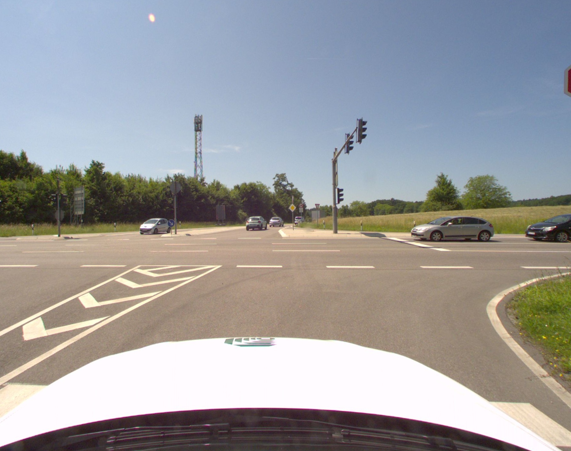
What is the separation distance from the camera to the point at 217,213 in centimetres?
5946

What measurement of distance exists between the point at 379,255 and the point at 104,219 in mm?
47776

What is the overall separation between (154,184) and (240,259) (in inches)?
1940

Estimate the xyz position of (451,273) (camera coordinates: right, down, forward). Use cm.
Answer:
(452, 131, 931)

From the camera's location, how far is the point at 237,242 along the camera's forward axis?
1847 centimetres

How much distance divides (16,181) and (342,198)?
52.9 metres

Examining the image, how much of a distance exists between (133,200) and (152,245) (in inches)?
1561

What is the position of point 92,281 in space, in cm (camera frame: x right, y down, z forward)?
(-489, 141, 723)

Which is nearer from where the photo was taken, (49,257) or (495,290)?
(495,290)

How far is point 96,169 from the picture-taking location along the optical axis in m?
47.2

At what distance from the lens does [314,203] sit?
38.8 metres

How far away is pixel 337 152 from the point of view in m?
23.2

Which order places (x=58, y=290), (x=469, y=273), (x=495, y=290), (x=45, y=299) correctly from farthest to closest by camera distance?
(x=469, y=273) → (x=495, y=290) → (x=58, y=290) → (x=45, y=299)

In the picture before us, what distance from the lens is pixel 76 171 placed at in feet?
161

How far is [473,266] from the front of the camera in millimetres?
10625

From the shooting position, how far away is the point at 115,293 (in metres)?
6.14

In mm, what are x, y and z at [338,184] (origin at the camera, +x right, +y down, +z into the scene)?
(3658, -3000, 23222)

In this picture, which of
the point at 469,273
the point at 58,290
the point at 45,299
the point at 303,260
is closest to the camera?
the point at 45,299

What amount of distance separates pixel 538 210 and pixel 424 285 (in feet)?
140

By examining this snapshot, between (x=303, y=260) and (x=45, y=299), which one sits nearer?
(x=45, y=299)

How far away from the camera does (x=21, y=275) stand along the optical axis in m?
7.98

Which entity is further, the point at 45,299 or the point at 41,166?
the point at 41,166

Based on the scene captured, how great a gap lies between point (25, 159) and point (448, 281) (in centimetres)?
6140
